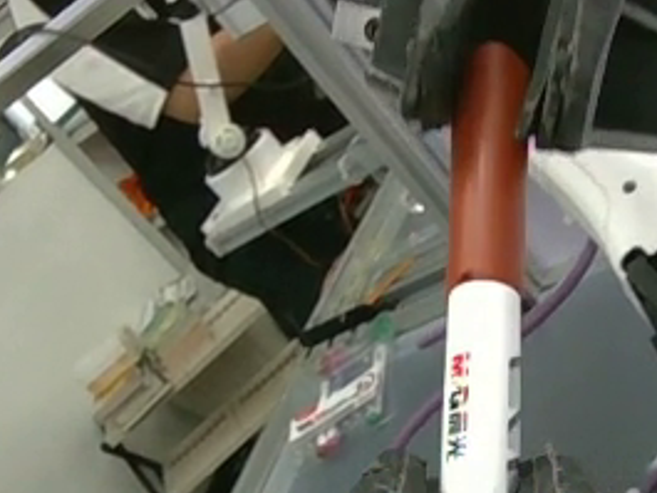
What depth does the camera see point <125, 355> at, in cm? No need to be exact.

Close to 279 centimeters.

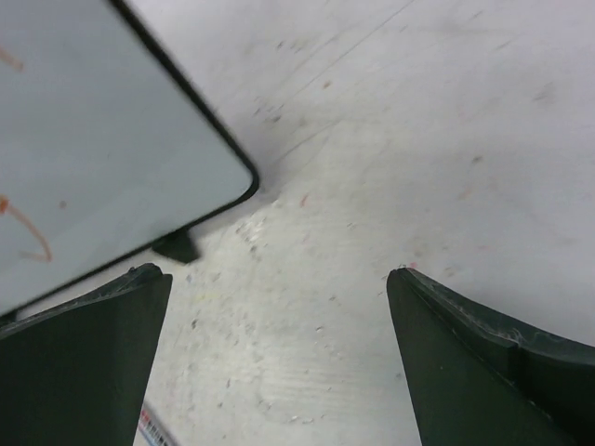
What depth does the camera see point <225, 334> at, in cm? No need to be exact.

Close to 27 centimeters.

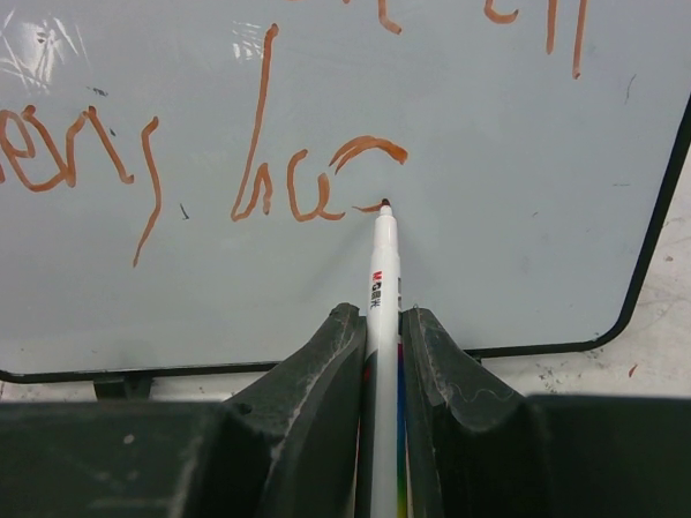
What depth does the camera see point <486, 118> at, in cm? No need to be exact.

Close to 16 centimeters.

